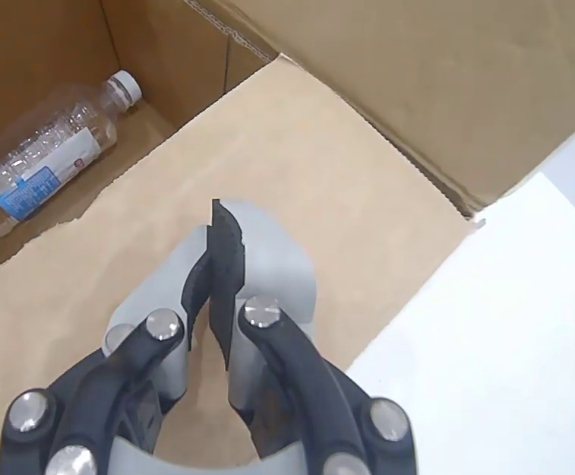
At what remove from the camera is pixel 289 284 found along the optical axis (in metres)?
0.100

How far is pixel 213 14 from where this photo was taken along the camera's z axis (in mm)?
194

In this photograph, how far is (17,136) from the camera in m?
0.265

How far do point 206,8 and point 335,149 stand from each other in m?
0.113

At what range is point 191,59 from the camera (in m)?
0.233

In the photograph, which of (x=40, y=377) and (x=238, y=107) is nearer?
(x=40, y=377)

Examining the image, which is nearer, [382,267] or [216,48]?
[382,267]

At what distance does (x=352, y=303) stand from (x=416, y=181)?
0.065 meters

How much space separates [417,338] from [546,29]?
0.239m

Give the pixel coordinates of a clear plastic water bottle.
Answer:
(37, 163)

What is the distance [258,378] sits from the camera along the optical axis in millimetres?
86

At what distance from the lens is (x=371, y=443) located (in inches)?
2.75

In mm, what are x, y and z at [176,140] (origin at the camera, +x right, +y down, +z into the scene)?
(-50, -42, 155)

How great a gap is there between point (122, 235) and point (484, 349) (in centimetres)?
31.2

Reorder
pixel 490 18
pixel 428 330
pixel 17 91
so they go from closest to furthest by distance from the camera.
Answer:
pixel 490 18 → pixel 17 91 → pixel 428 330

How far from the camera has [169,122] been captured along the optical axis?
1.090ft

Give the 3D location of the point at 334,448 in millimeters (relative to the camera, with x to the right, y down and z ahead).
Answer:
(7, 36, 64)

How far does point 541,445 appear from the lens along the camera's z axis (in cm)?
31.5
